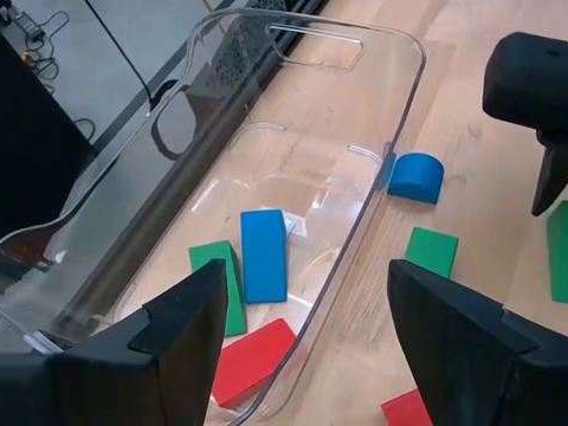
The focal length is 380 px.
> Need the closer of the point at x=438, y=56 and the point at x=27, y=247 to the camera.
point at x=27, y=247
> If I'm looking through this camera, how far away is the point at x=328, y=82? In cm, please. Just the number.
38.2
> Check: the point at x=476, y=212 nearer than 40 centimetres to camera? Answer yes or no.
Yes
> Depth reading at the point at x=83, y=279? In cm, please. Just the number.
27.5
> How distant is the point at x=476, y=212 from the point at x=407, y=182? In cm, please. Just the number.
5.4
